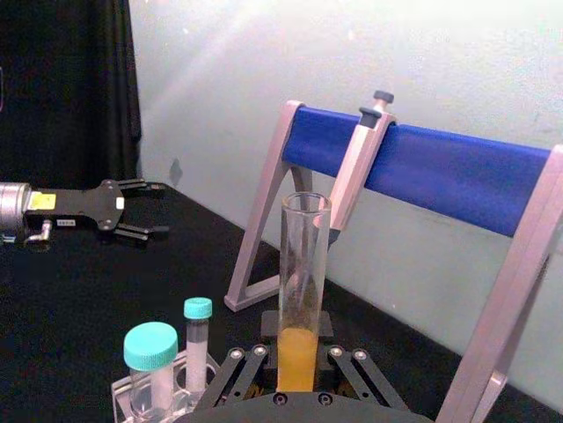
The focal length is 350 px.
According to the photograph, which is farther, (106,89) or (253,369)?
(106,89)

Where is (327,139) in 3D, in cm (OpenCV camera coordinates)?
(5.3, -7.9, 38.1)

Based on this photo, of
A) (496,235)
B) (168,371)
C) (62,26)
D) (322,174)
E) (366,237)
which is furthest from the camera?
(62,26)

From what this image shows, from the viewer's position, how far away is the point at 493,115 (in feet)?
1.19

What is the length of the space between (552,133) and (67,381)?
0.53m

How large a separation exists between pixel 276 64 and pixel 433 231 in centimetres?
36.0

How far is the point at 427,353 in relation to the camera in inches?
16.72

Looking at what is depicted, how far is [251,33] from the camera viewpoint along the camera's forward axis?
23.61 inches

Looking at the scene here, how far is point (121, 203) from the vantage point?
0.41 metres

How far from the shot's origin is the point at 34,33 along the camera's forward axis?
31.10 inches

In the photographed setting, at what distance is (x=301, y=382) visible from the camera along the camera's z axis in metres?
0.14

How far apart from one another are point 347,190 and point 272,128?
1.045 feet

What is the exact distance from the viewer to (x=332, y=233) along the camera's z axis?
1.120 feet

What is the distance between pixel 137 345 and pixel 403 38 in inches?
16.80

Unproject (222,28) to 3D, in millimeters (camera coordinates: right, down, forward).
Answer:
(-109, -347, 654)

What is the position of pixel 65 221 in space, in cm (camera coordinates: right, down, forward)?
(-23.8, 1.1, 38.4)

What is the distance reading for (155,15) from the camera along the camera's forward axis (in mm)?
816

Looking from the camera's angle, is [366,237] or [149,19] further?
[149,19]

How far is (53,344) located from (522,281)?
17.70 inches

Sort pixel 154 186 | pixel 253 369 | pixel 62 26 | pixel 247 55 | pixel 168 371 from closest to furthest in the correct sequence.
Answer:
pixel 253 369, pixel 168 371, pixel 154 186, pixel 247 55, pixel 62 26

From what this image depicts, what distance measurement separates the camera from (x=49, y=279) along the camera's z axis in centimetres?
48.2

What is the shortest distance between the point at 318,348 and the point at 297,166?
13.04 inches

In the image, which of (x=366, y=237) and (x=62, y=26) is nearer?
(x=366, y=237)
